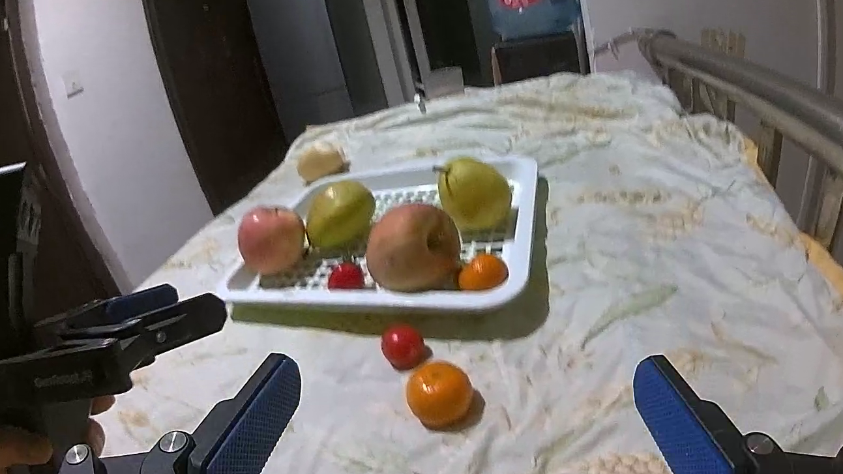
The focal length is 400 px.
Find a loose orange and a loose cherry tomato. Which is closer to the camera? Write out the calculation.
Loose orange: pixel (439, 394), depth ≈ 22.3 cm
Loose cherry tomato: pixel (401, 345), depth ≈ 27.3 cm
Compare the depths: 22.3 < 27.3
Closer: loose orange
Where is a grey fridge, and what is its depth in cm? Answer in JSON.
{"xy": [313, 48], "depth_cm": 190.7}
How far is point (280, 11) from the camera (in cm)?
178.9
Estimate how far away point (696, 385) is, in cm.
19.9
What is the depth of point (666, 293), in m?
0.276
